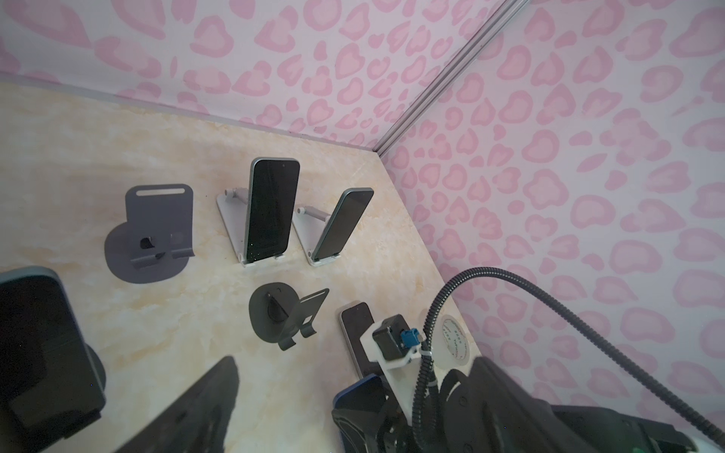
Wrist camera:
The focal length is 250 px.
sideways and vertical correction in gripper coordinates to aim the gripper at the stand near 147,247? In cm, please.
left by 22.4 centimeters / down by 5.6 centimeters
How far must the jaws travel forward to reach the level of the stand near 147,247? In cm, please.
approximately 17.3 centimeters
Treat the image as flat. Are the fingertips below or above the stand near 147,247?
below
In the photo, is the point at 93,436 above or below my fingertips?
below
